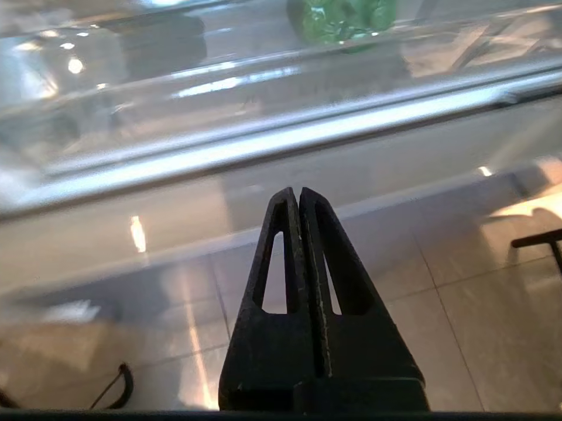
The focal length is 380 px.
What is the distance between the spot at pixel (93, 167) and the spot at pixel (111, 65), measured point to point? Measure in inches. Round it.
Straight line: 4 inches.
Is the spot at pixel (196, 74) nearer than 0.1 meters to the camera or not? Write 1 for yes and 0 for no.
0
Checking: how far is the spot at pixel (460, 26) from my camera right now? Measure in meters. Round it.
Roughly 0.29 meters from the viewpoint.
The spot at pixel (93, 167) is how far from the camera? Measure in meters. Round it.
About 0.29 meters.
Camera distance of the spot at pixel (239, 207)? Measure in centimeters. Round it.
Approximately 34 centimeters.
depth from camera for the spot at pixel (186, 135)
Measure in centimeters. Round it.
That's 29 centimeters.
